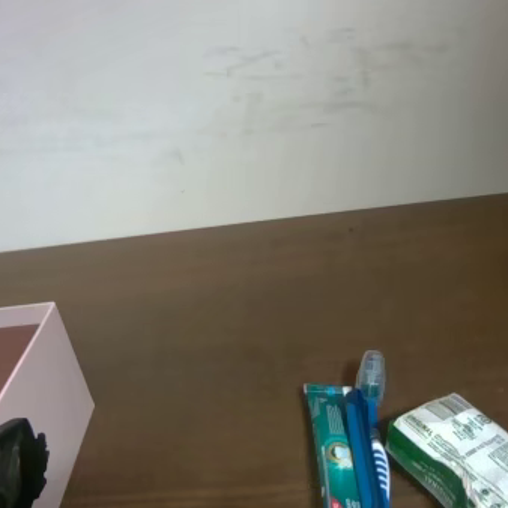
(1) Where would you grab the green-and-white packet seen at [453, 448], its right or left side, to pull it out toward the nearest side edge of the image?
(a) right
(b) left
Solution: a
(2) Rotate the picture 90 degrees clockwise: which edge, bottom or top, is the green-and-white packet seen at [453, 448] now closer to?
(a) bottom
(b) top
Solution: a
